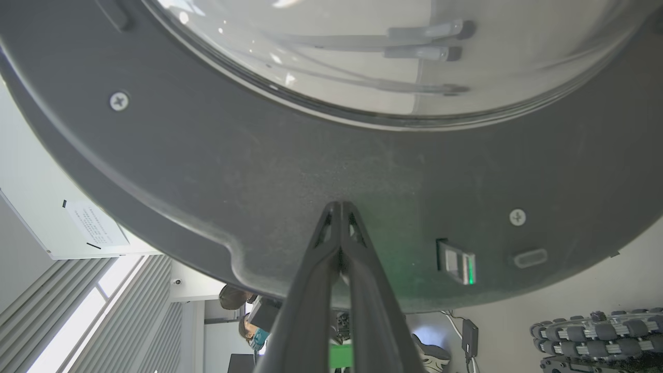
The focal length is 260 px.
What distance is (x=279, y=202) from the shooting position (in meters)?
0.128

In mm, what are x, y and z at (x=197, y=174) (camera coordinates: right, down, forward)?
(-66, -15, 127)

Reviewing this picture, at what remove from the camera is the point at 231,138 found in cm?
13.0

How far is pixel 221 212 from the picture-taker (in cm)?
12.6

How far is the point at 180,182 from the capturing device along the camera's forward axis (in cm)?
12.7

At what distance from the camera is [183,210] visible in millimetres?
126

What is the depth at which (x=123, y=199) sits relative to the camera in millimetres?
123

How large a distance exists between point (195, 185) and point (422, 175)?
4.54 inches

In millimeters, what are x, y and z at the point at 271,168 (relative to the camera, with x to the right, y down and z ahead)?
(-30, -18, 129)

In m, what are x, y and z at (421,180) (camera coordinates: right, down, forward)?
(0.048, -0.013, 0.133)

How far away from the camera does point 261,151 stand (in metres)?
0.130

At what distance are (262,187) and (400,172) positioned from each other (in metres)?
0.071

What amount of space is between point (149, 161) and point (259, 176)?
5.5 centimetres

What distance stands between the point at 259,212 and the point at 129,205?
6.3cm

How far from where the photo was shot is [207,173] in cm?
12.8

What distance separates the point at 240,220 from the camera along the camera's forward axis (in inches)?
4.98
